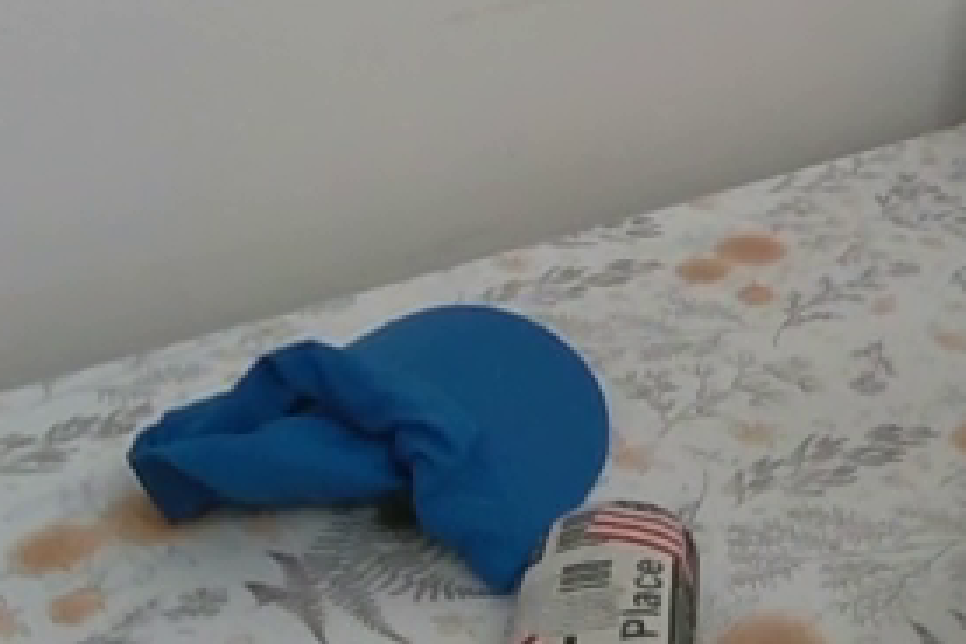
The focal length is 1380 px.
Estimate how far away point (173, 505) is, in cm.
53.2
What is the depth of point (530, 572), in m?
0.498
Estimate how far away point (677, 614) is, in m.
0.464
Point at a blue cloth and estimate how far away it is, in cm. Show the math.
Position in the image: (467, 414)
Edges: (229, 391), (599, 471)
Size in the image = sqrt((599 - 229)^2 + (471 - 391)^2) = 379 px
Physical size: about 15.2 cm
Distance = focal length * physical size / size in the image = 1380 * 15.2 / 379 = 55.3 cm
